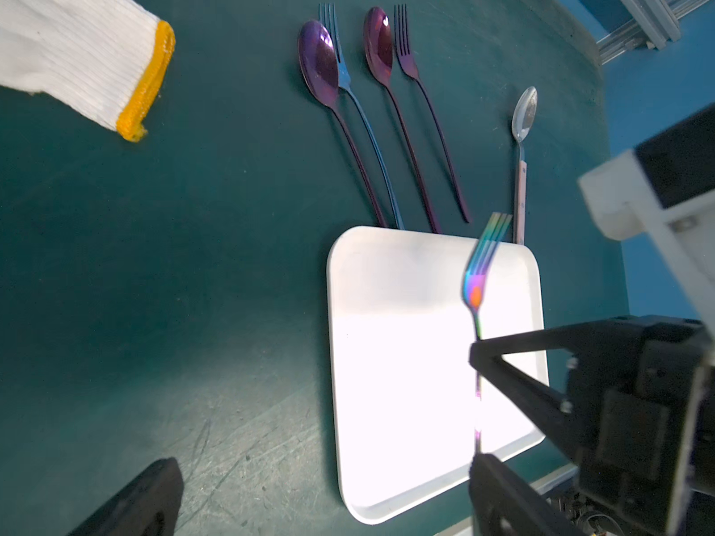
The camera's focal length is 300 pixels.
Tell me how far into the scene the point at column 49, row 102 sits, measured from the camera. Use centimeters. Approximately 15.1 cm
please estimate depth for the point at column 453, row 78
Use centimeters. Approximately 36.8 cm
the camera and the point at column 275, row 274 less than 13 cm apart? No
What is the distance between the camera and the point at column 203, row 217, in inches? Approximately 7.5 in
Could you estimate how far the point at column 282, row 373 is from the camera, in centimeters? Approximately 20.9 cm
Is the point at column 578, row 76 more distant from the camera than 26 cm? Yes
